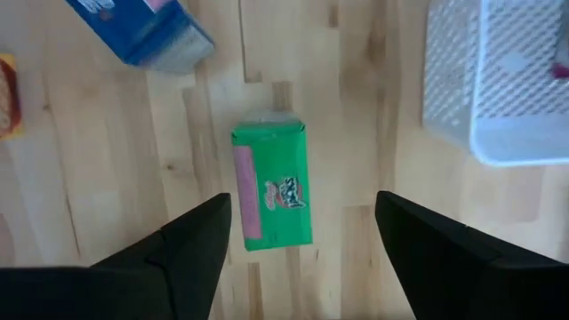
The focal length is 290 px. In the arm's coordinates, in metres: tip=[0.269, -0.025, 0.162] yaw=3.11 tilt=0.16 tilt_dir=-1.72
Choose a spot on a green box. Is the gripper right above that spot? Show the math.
Green box: at (269, 138)
Going straight down, the gripper lands at: (300, 175)
Error right in the image ≈ -0.018 m
Error up in the image ≈ 0.020 m
Image right, in the arm's axes = (cos(yaw), sin(yaw)) = (cos(3.11), sin(3.11)) = (-1.000, 0.032)
Image up, in the arm's axes = (-sin(yaw), cos(yaw)) = (-0.032, -1.000)
Move = error right × image right + error up × image up = -0.018 × (-1.000, 0.032) + 0.020 × (-0.032, -1.000) = (0.017, -0.021) m
Goal = tip + move = (0.269, -0.025) + (0.017, -0.021) = (0.286, -0.046) m
Length of the move = √(0.017² + (-0.021)²) = 0.027 m
Lined up (within 0.02 m)? 0.027 ≥ 0.02, so no
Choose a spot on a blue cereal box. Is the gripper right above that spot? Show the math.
Blue cereal box: at (153, 34)
Going straight down, the gripper lands at: (300, 175)
Error right in the image ≈ -0.074 m
Error up in the image ≈ 0.072 m
Image right, in the arm's axes = (cos(yaw), sin(yaw)) = (cos(3.11), sin(3.11)) = (-1.000, 0.032)
Image up, in the arm's axes = (-sin(yaw), cos(yaw)) = (-0.032, -1.000)
Move = error right × image right + error up × image up = -0.074 × (-1.000, 0.032) + 0.072 × (-0.032, -1.000) = (0.072, -0.074) m
Goal = tip + move = (0.269, -0.025) + (0.072, -0.074) = (0.341, -0.099) m
Length of the move = √(0.072² + (-0.074)²) = 0.103 m
Lined up (within 0.02 m)? 0.103 ≥ 0.02, so no
